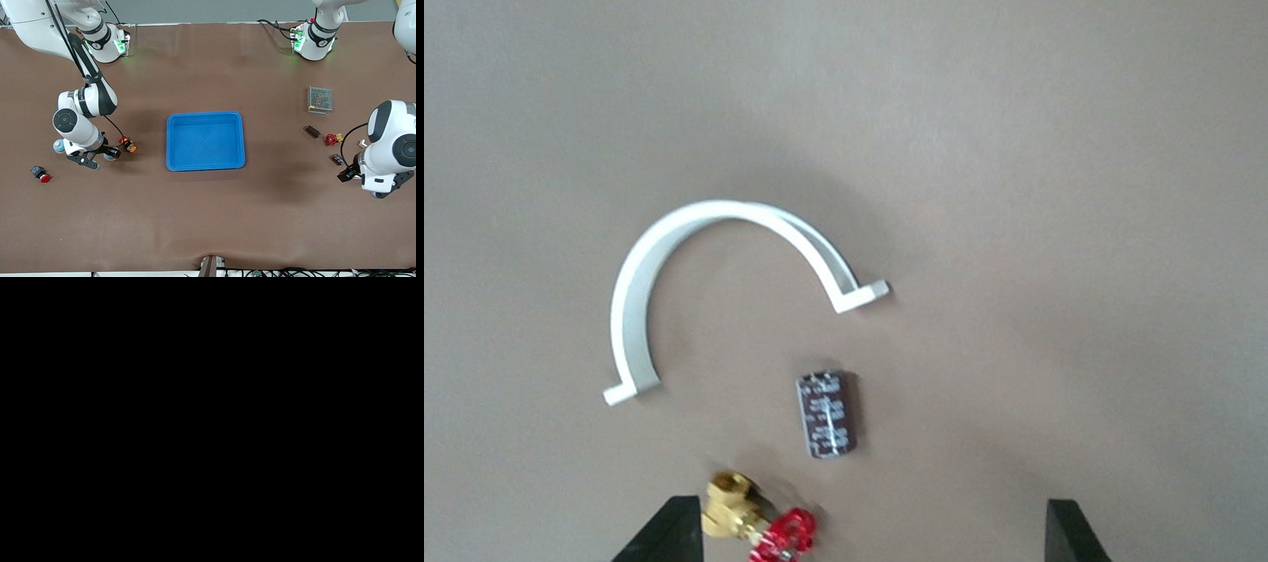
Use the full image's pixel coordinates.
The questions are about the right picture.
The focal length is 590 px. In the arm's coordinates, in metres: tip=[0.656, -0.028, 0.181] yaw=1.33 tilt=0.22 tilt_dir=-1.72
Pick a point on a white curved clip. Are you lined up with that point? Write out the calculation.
White curved clip: at (733, 212)
Going straight down, the gripper lands at: (961, 381)
Gap right in the image ≈ -0.130 m
Gap up in the image ≈ 0.101 m
Image right, in the arm's axes = (cos(yaw), sin(yaw)) = (cos(1.33), sin(1.33)) = (0.238, 0.971)
Image up, in the arm's axes = (-sin(yaw), cos(yaw)) = (-0.971, 0.238)
Move = gap right × image right + gap up × image up = -0.130 × (0.238, 0.971) + 0.101 × (-0.971, 0.238) = (-0.129, -0.102) m
Goal = tip + move = (0.656, -0.028) + (-0.129, -0.102) = (0.527, -0.130) m
Distance to move = √((-0.129)² + (-0.102)²) = 0.164 m
Lined up (within 0.02 m)? 0.164 ≥ 0.02, so no
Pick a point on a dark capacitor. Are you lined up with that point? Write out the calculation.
Dark capacitor: at (829, 415)
Going straight down, the gripper lands at: (961, 381)
Gap right in the image ≈ -0.073 m
Gap up in the image ≈ -0.017 m
Image right, in the arm's axes = (cos(yaw), sin(yaw)) = (cos(1.33), sin(1.33)) = (0.238, 0.971)
Image up, in the arm's axes = (-sin(yaw), cos(yaw)) = (-0.971, 0.238)
Move = gap right × image right + gap up × image up = -0.073 × (0.238, 0.971) + (-0.017) × (-0.971, 0.238) = (-0.001, -0.075) m
Goal = tip + move = (0.656, -0.028) + (-0.001, -0.075) = (0.655, -0.103) m
Distance to move = √((-0.001)² + (-0.075)²) = 0.075 m
Lined up (within 0.02 m)? 0.075 ≥ 0.02, so no
